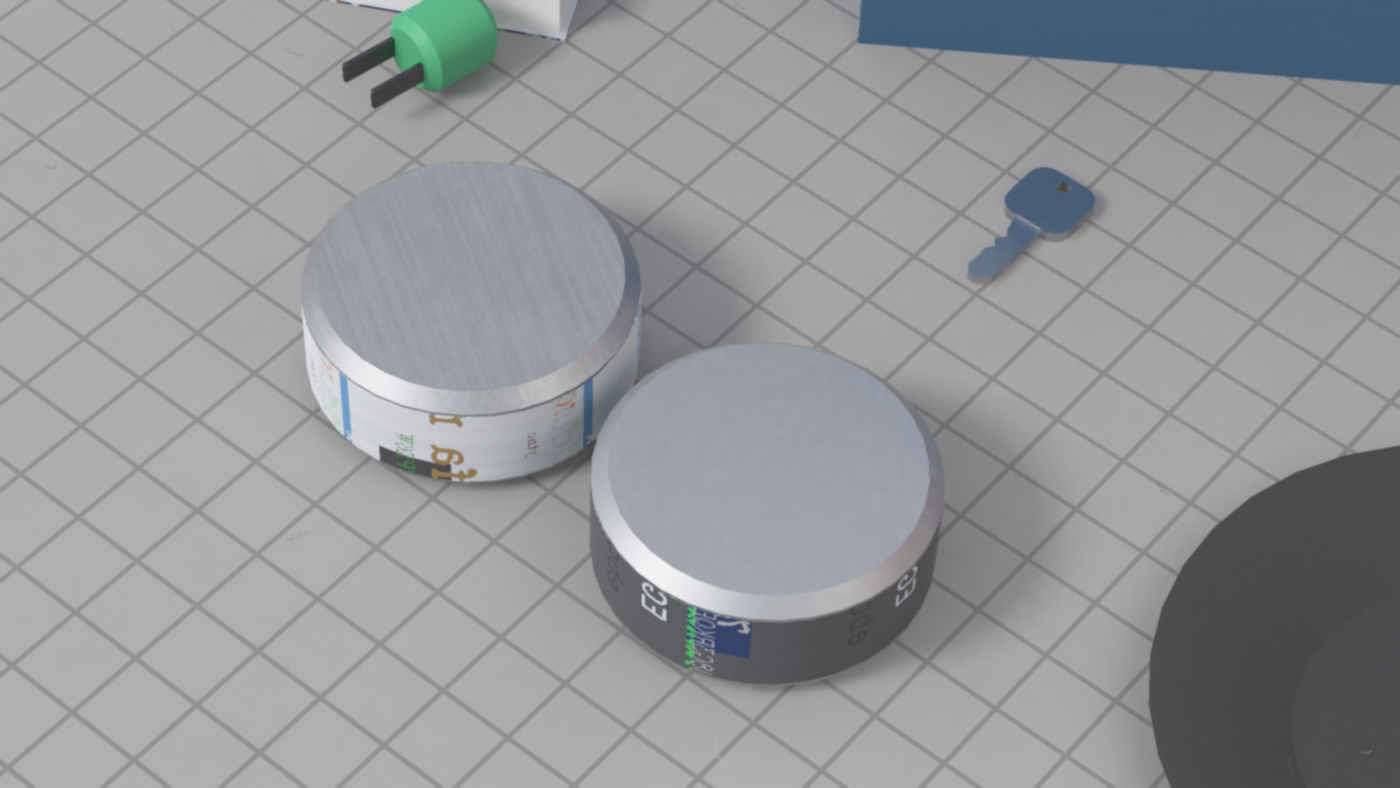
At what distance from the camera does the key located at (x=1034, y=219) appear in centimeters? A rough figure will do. 90 cm
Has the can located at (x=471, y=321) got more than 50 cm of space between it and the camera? yes
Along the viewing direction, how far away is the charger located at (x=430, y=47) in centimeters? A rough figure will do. 91 cm
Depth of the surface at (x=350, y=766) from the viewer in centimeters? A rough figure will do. 79 cm
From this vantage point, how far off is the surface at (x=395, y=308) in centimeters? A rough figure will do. 83 cm
